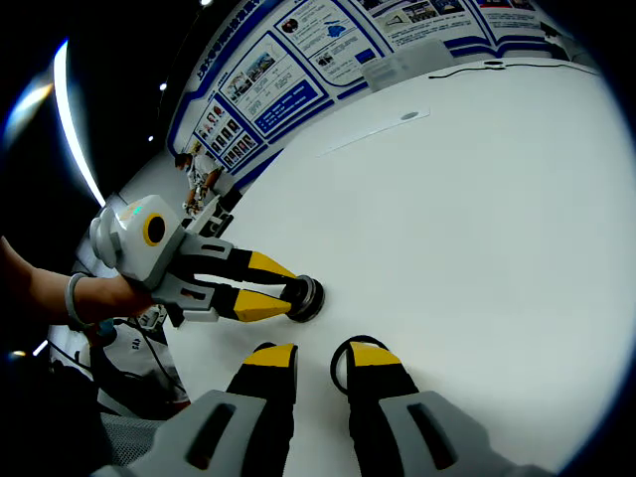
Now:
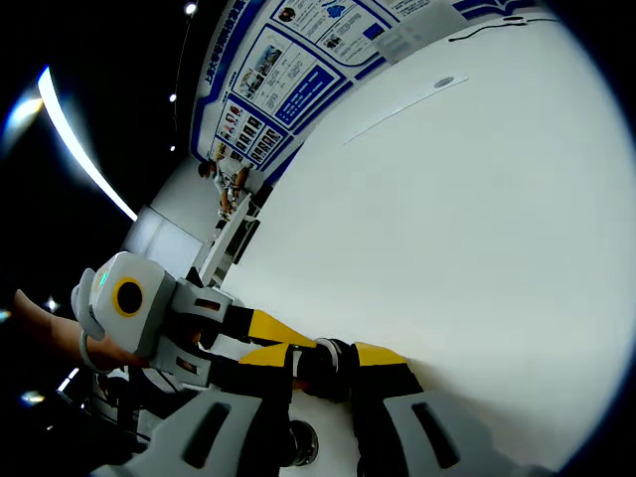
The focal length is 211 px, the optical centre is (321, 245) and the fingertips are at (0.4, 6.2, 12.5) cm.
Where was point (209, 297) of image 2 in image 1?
[214, 243]
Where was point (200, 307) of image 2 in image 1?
[206, 250]
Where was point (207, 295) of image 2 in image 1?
[212, 242]
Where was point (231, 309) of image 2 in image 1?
[233, 251]
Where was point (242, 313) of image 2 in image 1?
[243, 253]
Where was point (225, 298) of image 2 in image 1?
[228, 244]
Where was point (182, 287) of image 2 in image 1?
[190, 236]
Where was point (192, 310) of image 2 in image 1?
[198, 252]
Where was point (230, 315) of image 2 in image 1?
[232, 255]
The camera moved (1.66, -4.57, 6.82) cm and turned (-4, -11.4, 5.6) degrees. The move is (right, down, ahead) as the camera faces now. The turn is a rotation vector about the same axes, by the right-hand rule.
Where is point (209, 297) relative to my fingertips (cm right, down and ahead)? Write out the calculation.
In image 1: (214, 243)
Lens distortion: too large to triangulate
Depth ≈ 14.2 cm
Right of the camera ≈ -8.7 cm
Down from the camera ≈ 4.0 cm
Offset = (right, down, depth) − fingertips = (-8.7, 4.0, 14.2) − (0.4, 6.2, 12.5) = (-9.1, -2.2, 1.7) cm
If I closed now, would that point be between the fingertips? no
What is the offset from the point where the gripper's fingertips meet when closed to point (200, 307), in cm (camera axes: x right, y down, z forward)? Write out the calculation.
In image 1: (206, 250)
Lens distortion: too large to triangulate
Depth ≈ 13.6 cm
Right of the camera ≈ -9.2 cm
Down from the camera ≈ 4.7 cm
Offset = (right, down, depth) − fingertips = (-9.2, 4.7, 13.6) − (0.4, 6.2, 12.5) = (-9.6, -1.5, 1.1) cm
If I closed now, would that point be between the fingertips? no
